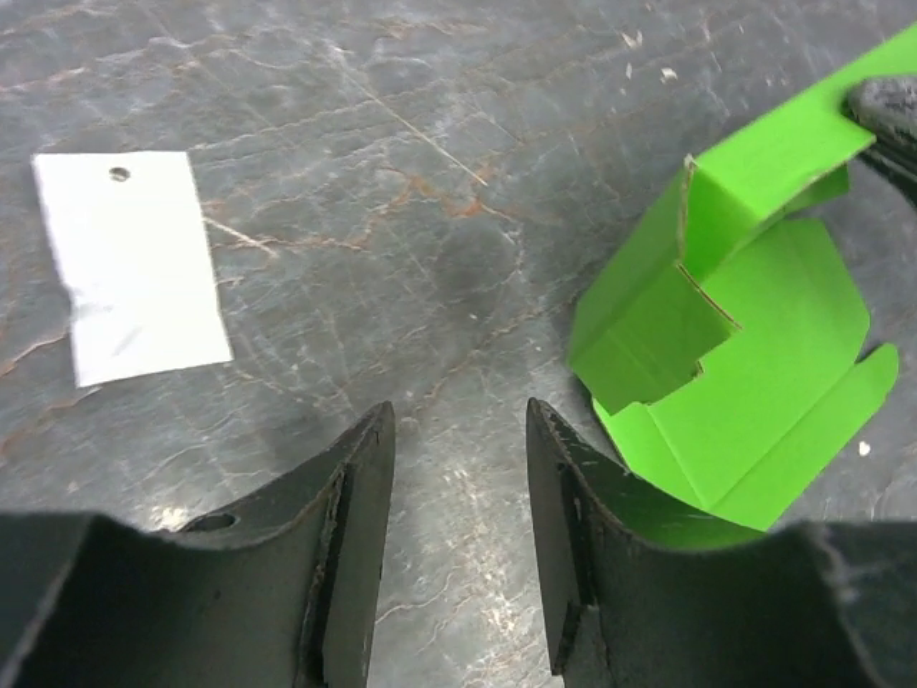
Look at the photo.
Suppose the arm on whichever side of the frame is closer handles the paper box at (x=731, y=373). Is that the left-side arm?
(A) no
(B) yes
A

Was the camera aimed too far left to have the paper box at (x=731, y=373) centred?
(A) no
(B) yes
B

